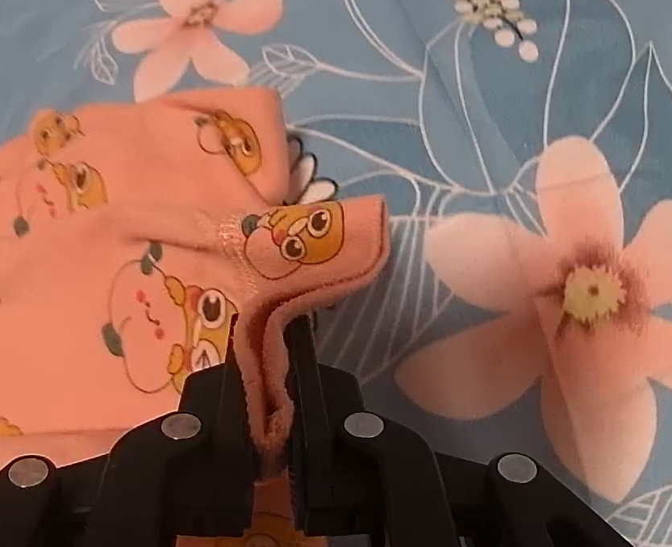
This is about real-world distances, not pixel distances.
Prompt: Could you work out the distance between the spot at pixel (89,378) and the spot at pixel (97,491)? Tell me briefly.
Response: 8.3cm or so.

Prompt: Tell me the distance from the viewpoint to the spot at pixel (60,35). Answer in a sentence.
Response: The depth is 22.1cm.

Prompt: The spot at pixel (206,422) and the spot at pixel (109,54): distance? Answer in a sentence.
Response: They're about 20.3cm apart.

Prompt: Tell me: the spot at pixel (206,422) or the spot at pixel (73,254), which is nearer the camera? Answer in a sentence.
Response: The spot at pixel (206,422) is the nearer one.

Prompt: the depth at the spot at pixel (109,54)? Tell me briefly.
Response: Looks like 20.7cm.

